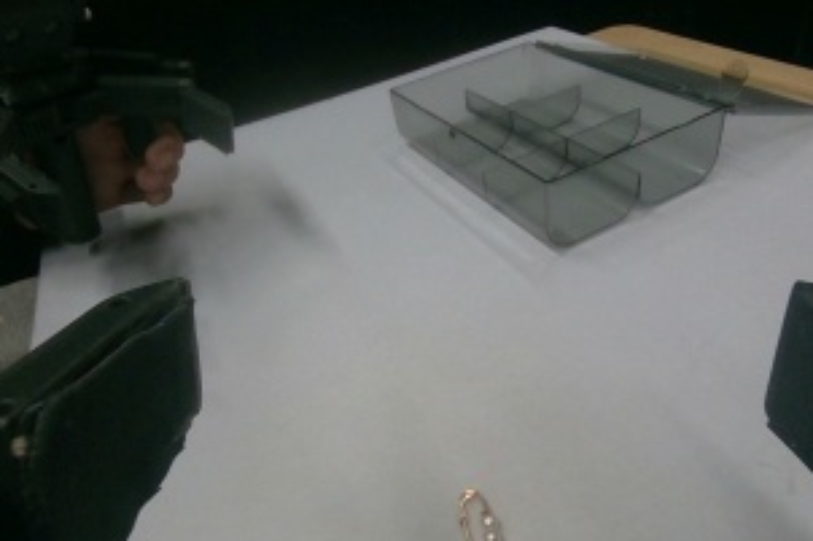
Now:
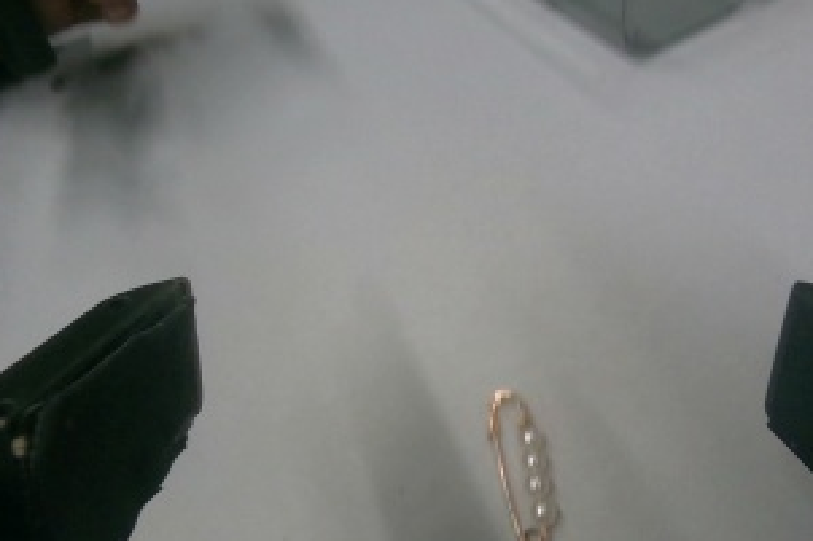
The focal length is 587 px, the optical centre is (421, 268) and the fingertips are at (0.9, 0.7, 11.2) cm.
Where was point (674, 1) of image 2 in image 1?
[583, 210]
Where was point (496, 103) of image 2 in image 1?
[457, 278]
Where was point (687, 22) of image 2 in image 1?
[592, 226]
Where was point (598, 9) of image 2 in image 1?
[529, 213]
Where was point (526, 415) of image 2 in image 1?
[485, 507]
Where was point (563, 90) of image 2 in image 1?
[507, 270]
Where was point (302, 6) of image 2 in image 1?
[306, 197]
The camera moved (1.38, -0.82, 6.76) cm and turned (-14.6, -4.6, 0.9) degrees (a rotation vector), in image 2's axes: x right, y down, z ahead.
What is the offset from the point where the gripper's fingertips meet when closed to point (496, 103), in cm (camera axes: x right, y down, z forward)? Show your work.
In image 1: (457, 278)
Lens distortion: small
Corrected for the turn = (457, 278) rotated by (14.6, 4.6, -0.9) degrees = (506, 124)
Shift in y = 124 − 103 = 21 px
Pixels from centre = 124 − 268 = -144 px
Depth = (focal length × move down − pixels from centre × move ahead) / shift = (587 × (-0.82) − (-144) × 6.76) / 21 = (-481.34 − (-973.44)) / 21 = 492.1 / 21 = 23.4 cm
Right of the camera = (x − centre x) × depth / focal length = (496 − 421) × 23.4 / 587 = 3.0 cm
Down from the camera = (y − centre y) × depth / focal length = (103 − 268) × 23.4 / 587 = -6.6 cm
From the fingertips = (right, down, depth) − fingertips = (3.0, -6.6, 23.4) − (0.9, 0.7, 11.2) = (2.1, -7.3, 12.2) cm
If I closed now, would that point be between the fingertips? no
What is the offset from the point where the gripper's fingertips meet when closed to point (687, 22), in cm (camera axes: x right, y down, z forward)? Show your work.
In image 1: (592, 226)
Lens distortion: small
Corrected for the turn = (592, 226) rotated by (14.6, 4.6, -0.9) degrees = (654, 62)
Shift in y = 62 − 22 = 40 px
Pixels from centre = 62 − 268 = -206 px
Depth = (focal length × move down − pixels from centre × move ahead) / shift = (587 × (-0.82) − (-206) × 6.76) / 40 = (-481.34 − (-1392.56)) / 40 = 911.22 / 40 = 22.8 cm
Right of the camera = (x − centre x) × depth / focal length = (687 − 421) × 22.8 / 587 = 10.3 cm
Down from the camera = (y − centre y) × depth / focal length = (22 − 268) × 22.8 / 587 = -9.6 cm
From the fingertips = (right, down, depth) − fingertips = (10.3, -9.6, 22.8) − (0.9, 0.7, 11.2) = (9.4, -10.3, 11.6) cm
If I closed now, would that point be between the fingertips? no
